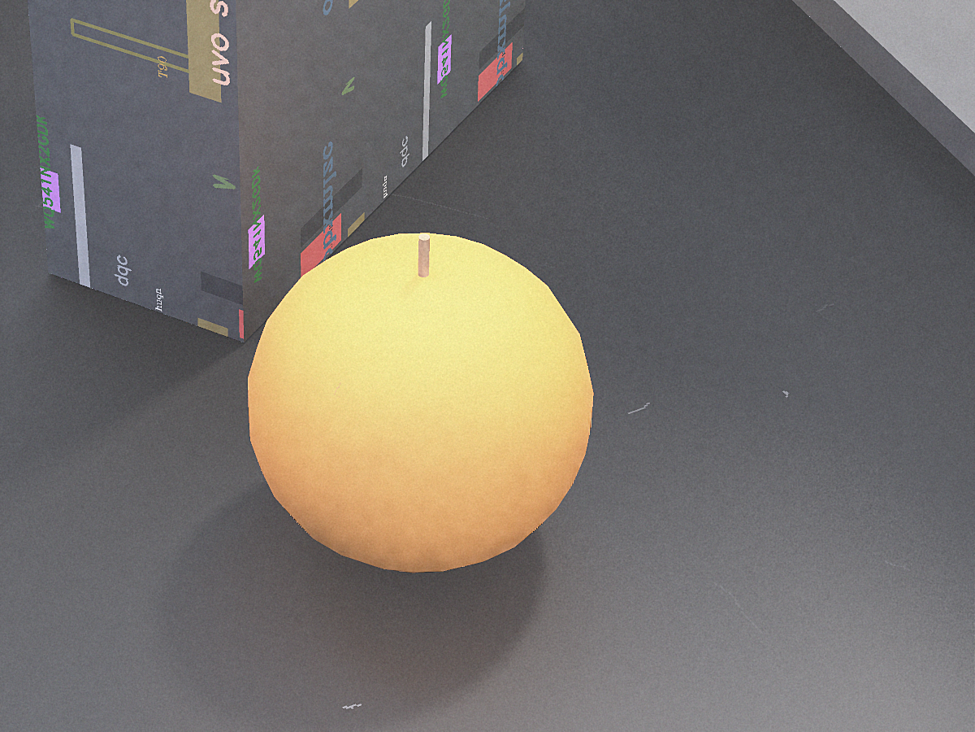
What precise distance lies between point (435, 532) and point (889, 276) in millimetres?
191

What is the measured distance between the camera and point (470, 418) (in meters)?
0.62

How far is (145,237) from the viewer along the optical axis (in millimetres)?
725

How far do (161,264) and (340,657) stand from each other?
0.14m

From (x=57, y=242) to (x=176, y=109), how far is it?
6.7 cm

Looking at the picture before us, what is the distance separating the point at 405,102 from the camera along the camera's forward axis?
774 millimetres

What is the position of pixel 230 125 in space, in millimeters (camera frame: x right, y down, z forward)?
(-63, -59, 690)

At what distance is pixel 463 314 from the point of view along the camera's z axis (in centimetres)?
62.4

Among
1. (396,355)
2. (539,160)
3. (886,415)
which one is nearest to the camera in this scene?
(396,355)

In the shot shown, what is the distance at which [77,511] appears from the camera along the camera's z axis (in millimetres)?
677

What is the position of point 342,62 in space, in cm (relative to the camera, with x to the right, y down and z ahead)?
(-3.8, -7.8, 73.0)

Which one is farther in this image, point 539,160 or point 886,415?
point 539,160

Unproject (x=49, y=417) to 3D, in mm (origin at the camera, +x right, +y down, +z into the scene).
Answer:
(-109, 13, 704)

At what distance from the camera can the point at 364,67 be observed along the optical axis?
2.438ft

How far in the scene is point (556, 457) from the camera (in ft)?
2.08

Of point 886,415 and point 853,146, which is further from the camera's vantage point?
point 853,146

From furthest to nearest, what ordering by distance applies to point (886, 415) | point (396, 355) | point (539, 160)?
point (539, 160) > point (886, 415) > point (396, 355)

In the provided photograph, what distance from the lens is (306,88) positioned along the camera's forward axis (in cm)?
71.6

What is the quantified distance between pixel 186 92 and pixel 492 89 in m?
0.16

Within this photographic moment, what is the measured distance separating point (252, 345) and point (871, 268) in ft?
0.56

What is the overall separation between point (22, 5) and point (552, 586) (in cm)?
29.9

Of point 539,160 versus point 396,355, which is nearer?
point 396,355

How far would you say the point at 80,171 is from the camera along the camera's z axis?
0.72 metres
